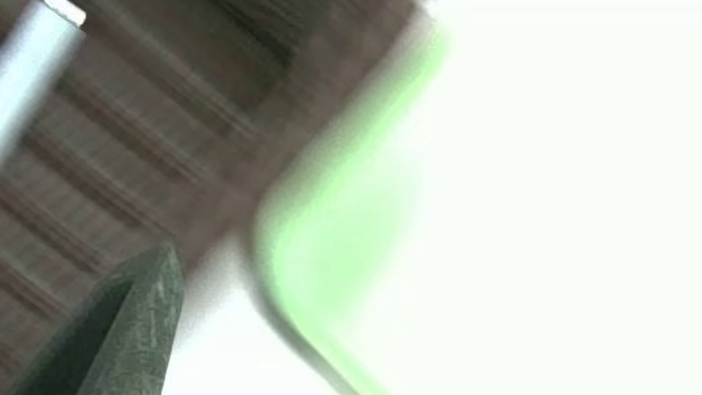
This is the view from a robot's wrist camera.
Question: Give me the depth of the surface at (654,0). I need it in inches. Roughly is fine. Return JSON.
Answer: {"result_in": 12}

Question: Give the depth of the green tray located at (343,182) relative to the camera. I need it in inches. Roughly is fine. Return JSON.
Answer: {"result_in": 12}

Question: Give me the depth of the surface at (7,349). I need it in inches. Roughly is fine. Return JSON.
Answer: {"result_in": 12}

